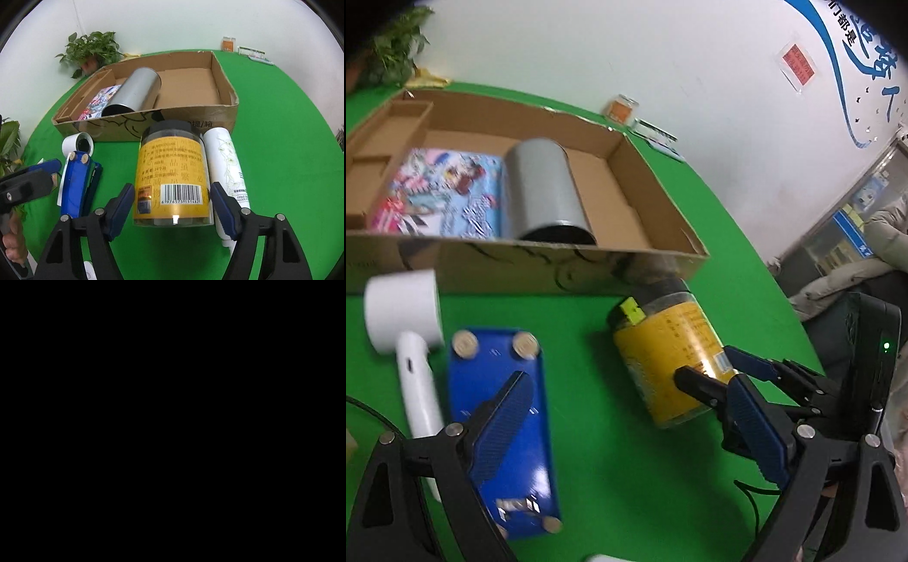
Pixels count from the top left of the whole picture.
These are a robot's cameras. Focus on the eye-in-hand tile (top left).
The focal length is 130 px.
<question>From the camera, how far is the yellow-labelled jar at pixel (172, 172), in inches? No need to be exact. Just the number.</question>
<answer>4</answer>
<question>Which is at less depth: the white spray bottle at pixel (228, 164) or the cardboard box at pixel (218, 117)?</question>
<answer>white spray bottle</answer>
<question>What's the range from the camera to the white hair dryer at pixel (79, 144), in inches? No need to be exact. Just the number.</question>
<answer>9</answer>
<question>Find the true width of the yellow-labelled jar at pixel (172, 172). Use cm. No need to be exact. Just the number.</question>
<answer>7</answer>
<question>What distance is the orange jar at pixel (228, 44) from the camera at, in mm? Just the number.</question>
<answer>553</answer>
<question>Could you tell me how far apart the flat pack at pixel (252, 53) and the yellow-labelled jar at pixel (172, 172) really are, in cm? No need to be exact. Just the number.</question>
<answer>86</answer>
